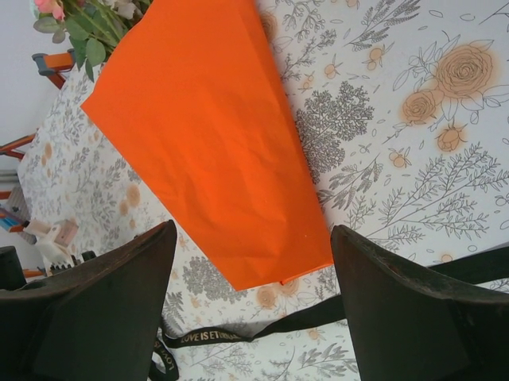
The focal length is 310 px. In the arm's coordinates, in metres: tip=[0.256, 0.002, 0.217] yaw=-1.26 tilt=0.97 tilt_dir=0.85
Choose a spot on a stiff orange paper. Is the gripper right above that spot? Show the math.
Stiff orange paper: pixel (188, 99)
Where the gripper would land: (378, 195)
Error right in the picture: about -0.199 m
Error up in the picture: about 0.105 m
Picture right, in the arm's axes = (cos(yaw), sin(yaw)) = (cos(-1.26), sin(-1.26)) = (0.306, -0.952)
Picture up, in the arm's axes = (-sin(yaw), cos(yaw)) = (0.952, 0.306)
Move = error right * picture right + error up * picture up = -0.199 * (0.306, -0.952) + 0.105 * (0.952, 0.306) = (0.039, 0.222) m
Goal = tip + move = (0.256, 0.002) + (0.039, 0.222) = (0.295, 0.224) m
Distance to move = sqrt(0.039^2 + 0.222^2) = 0.225 m
Lined up (within 0.02 m)? 0.225 >= 0.02, so no
